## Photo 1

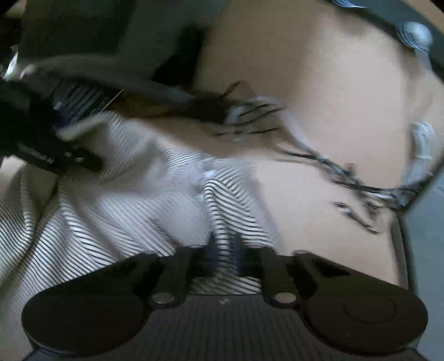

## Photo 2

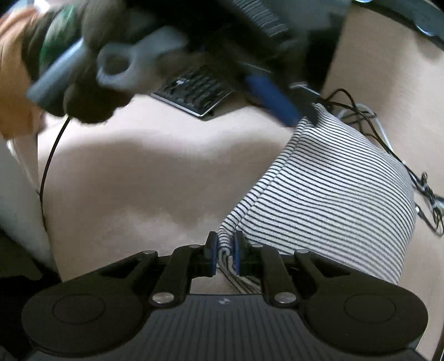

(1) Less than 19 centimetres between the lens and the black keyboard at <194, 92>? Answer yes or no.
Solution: No.
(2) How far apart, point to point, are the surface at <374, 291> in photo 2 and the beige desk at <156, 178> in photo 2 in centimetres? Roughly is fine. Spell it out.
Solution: Twenty-one centimetres.
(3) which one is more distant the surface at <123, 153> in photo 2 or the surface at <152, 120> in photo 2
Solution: The surface at <152, 120> in photo 2.
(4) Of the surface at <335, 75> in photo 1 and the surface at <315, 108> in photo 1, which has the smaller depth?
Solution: The surface at <335, 75> in photo 1.
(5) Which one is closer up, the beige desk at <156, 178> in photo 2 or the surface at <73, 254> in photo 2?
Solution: The surface at <73, 254> in photo 2.
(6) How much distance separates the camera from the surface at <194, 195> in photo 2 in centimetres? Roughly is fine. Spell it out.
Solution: Twenty centimetres.
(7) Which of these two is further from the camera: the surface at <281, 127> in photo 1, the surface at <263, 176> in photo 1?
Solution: The surface at <281, 127> in photo 1.
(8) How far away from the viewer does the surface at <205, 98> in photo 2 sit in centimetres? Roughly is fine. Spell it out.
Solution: Thirty-one centimetres.
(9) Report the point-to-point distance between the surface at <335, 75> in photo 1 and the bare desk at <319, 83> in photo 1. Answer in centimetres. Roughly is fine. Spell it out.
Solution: Three centimetres.
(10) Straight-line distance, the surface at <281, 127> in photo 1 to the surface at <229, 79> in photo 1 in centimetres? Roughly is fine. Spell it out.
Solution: Fourteen centimetres.
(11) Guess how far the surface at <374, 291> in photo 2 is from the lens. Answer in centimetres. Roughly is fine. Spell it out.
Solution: Five centimetres.
